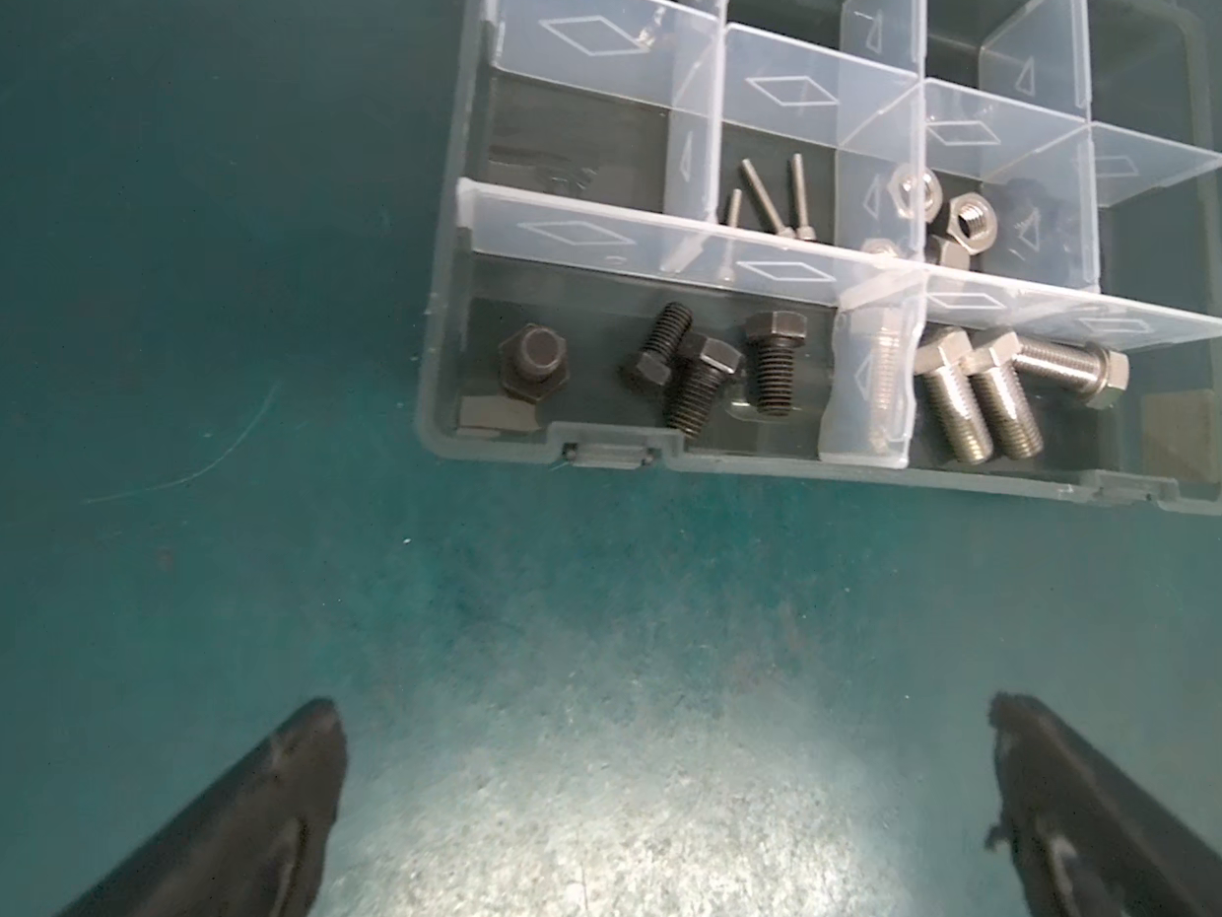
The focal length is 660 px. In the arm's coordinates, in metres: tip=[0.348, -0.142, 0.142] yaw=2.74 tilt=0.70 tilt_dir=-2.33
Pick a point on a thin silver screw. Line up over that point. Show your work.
Thin silver screw: pixel (747, 168)
Where the gripper would land: (547, 606)
Gap right in the picture: about 0.072 m
Gap up in the picture: about 0.152 m
Picture right, in the arm's axes = (cos(yaw), sin(yaw)) = (cos(2.74), sin(2.74)) = (-0.920, 0.391)
Picture up, in the arm's axes = (-sin(yaw), cos(yaw)) = (-0.391, -0.920)
Move = gap right * picture right + gap up * picture up = 0.072 * (-0.920, 0.391) + 0.152 * (-0.391, -0.920) = (-0.126, -0.112) m
Goal = tip + move = (0.348, -0.142) + (-0.126, -0.112) = (0.222, -0.254) m
Distance to move = sqrt((-0.126)^2 + (-0.112)^2) = 0.169 m
Lined up to begin with (within 0.02 m)? 0.169 >= 0.02, so no
